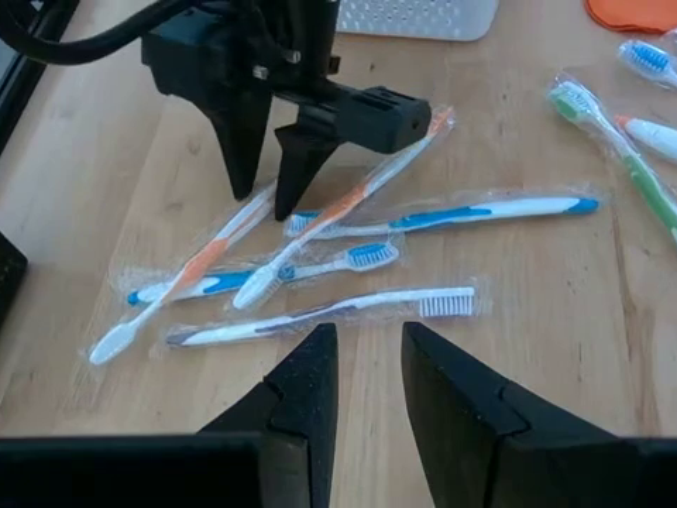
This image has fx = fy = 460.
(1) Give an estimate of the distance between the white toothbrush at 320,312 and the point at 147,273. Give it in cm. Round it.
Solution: 13 centimetres.
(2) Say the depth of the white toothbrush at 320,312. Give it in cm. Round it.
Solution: 27 centimetres.
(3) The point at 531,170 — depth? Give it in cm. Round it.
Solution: 29 centimetres.
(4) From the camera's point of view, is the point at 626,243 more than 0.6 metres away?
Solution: No.
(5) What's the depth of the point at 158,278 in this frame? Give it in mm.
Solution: 309 millimetres.
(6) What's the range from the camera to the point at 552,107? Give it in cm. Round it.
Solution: 30 centimetres.
